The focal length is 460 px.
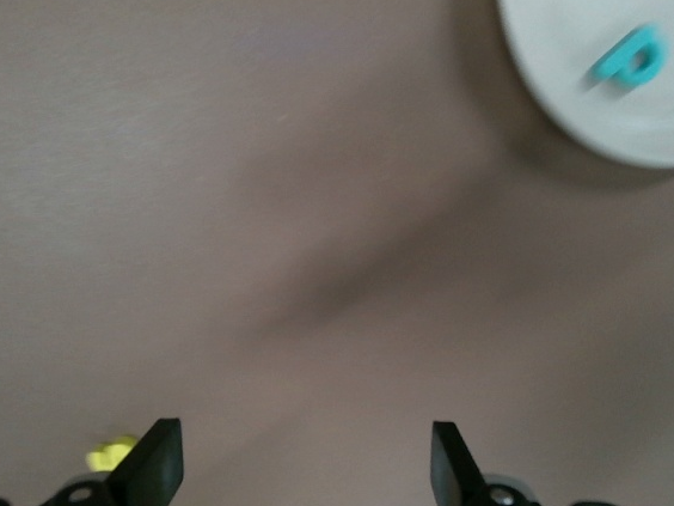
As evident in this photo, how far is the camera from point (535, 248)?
25.7 cm

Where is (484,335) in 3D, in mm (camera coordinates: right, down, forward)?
(86, 48, 268)

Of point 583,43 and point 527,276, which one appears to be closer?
point 583,43

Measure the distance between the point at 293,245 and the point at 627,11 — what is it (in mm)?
200

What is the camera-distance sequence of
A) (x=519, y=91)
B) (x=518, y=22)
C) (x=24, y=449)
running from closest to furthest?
(x=518, y=22)
(x=519, y=91)
(x=24, y=449)

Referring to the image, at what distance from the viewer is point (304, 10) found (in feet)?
0.709

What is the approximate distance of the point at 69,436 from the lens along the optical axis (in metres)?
0.256

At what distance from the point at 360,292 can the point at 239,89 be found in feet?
0.393

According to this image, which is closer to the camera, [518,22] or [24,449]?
[518,22]

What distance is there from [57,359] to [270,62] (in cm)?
18.9

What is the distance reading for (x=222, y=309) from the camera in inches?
9.75

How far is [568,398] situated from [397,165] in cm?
18.5

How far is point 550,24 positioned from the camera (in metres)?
0.219

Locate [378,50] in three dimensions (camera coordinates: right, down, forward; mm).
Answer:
(20, -97, 223)

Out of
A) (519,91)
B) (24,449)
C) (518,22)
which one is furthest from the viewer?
(24,449)

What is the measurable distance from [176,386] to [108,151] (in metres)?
0.129

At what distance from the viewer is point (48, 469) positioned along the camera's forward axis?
26.0 centimetres

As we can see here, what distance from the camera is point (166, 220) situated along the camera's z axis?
0.765 ft

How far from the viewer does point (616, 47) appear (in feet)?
0.739

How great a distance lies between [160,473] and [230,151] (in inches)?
5.86

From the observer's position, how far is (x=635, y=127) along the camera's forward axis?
0.772ft

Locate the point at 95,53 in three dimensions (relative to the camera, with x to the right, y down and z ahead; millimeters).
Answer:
(-110, -91, 212)

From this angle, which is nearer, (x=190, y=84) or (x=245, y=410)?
(x=190, y=84)
